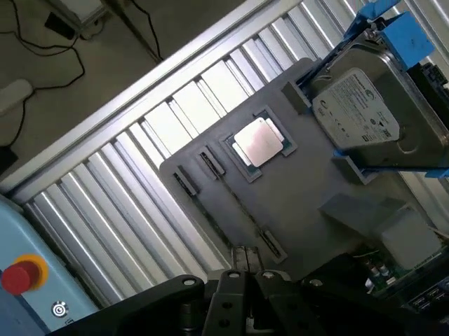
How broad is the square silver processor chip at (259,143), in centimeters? 4.9 centimetres
